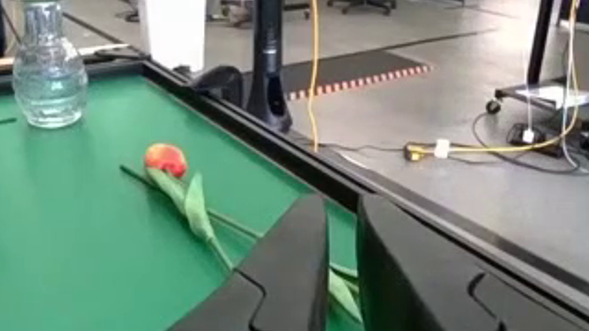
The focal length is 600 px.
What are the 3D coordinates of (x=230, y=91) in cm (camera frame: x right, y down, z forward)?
(-7.8, -9.1, 71.9)

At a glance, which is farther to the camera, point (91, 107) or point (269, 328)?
point (91, 107)

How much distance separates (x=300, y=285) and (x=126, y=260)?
357mm

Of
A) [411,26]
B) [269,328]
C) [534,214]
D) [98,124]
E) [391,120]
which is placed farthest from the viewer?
[411,26]

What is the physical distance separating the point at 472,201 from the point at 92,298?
6.990ft

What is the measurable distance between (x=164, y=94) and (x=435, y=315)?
68.3 cm

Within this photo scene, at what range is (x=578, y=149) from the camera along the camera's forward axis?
9.222 ft

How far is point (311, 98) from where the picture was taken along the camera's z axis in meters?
3.347

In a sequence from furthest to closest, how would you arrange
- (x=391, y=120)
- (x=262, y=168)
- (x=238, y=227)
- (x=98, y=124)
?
(x=391, y=120), (x=98, y=124), (x=262, y=168), (x=238, y=227)

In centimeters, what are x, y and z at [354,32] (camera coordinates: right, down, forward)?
(49.7, -112.2, 492.7)

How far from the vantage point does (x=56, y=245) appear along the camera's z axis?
41.9cm

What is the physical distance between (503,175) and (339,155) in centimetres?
70.7

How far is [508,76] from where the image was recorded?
153.93 inches

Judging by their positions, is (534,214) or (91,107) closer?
(91,107)

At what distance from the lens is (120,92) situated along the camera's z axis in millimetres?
721

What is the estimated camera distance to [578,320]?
35.0cm

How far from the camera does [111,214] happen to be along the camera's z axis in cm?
46.1

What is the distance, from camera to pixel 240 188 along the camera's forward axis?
0.508 metres

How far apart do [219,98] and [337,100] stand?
2.765 m

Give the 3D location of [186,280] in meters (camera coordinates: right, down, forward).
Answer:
(-0.070, 0.074, 0.389)

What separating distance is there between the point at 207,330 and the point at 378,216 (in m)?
0.042

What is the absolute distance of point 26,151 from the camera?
1.823 feet

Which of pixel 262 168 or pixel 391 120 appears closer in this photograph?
pixel 262 168
